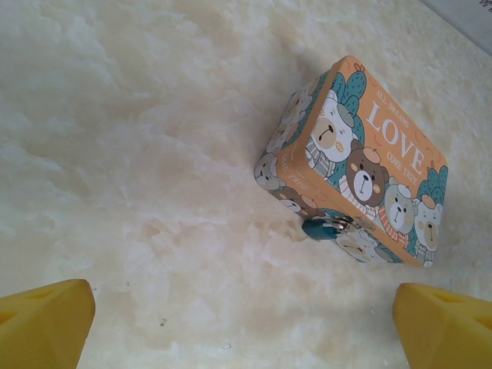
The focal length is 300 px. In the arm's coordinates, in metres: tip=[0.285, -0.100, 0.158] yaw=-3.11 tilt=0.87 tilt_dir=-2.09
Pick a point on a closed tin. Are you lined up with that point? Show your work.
Closed tin: pixel (361, 165)
Going straight down, the gripper lands at: (134, 278)
Offset right in the picture ≈ 0.156 m
Offset up in the picture ≈ 0.089 m
Picture right, in the arm's axes = (cos(yaw), sin(yaw)) = (cos(-3.11), sin(-3.11)) = (-1.000, -0.032)
Picture up, in the arm's axes = (-sin(yaw), cos(yaw)) = (0.032, -1.000)
Move = offset right × picture right + offset up × picture up = 0.156 × (-1.000, -0.032) + 0.089 × (0.032, -1.000) = (-0.153, -0.094) m
Goal = tip + move = (0.285, -0.100) + (-0.153, -0.094) = (0.132, -0.194) m
Length of the move = √((-0.153)² + (-0.094)²) = 0.180 m
Lined up (within 0.02 m)? 0.180 ≥ 0.02, so no
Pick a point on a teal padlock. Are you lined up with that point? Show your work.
Teal padlock: pixel (324, 227)
Going straight down, the gripper lands at: (134, 278)
Offset right in the picture ≈ 0.160 m
Offset up in the picture ≈ 0.044 m
Picture right, in the arm's axes = (cos(yaw), sin(yaw)) = (cos(-3.11), sin(-3.11)) = (-1.000, -0.032)
Picture up, in the arm's axes = (-sin(yaw), cos(yaw)) = (0.032, -1.000)
Move = offset right × picture right + offset up × picture up = 0.160 × (-1.000, -0.032) + 0.044 × (0.032, -1.000) = (-0.159, -0.049) m
Goal = tip + move = (0.285, -0.100) + (-0.159, -0.049) = (0.126, -0.149) m
Length of the move = √((-0.159)² + (-0.049)²) = 0.166 m
Lined up (within 0.02 m)? 0.166 ≥ 0.02, so no
